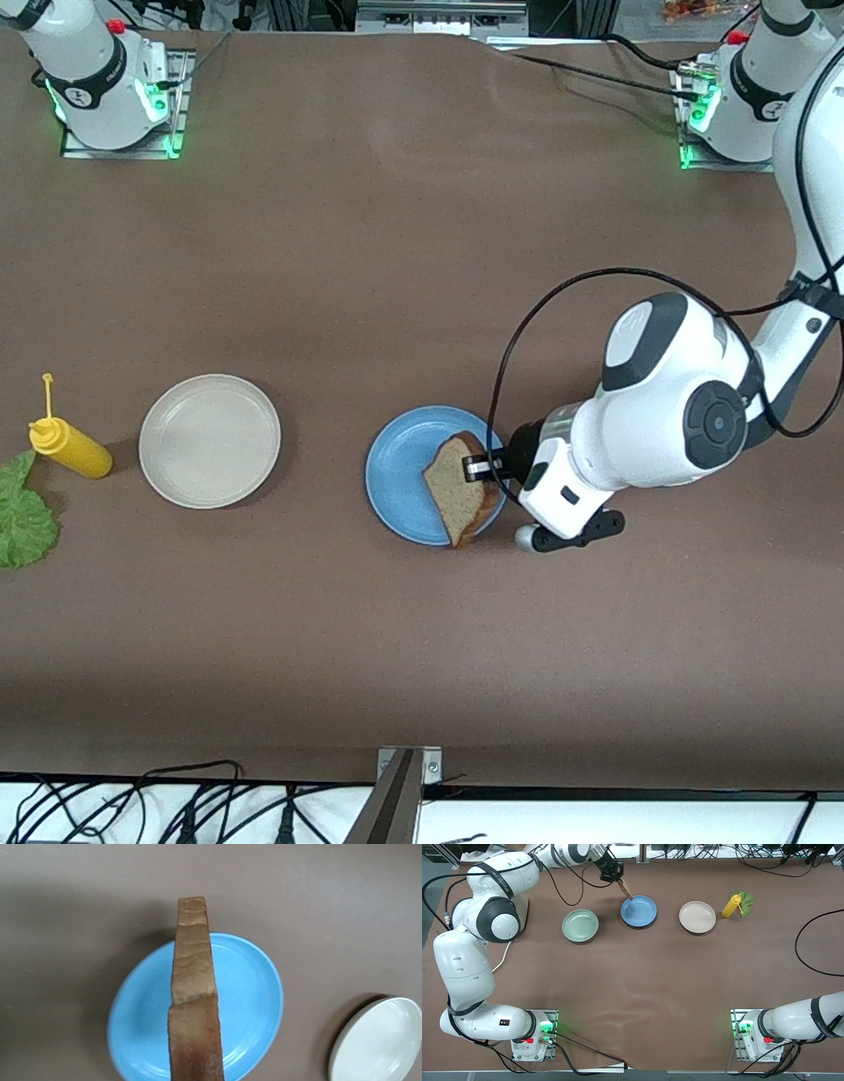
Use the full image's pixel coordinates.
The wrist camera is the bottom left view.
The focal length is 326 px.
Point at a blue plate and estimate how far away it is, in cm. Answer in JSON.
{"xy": [240, 1005], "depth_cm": 39.5}
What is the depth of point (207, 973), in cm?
12.6
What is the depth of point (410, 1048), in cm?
55.9
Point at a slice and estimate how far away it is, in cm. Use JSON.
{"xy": [195, 1013], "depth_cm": 11.4}
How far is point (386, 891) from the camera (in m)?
0.46
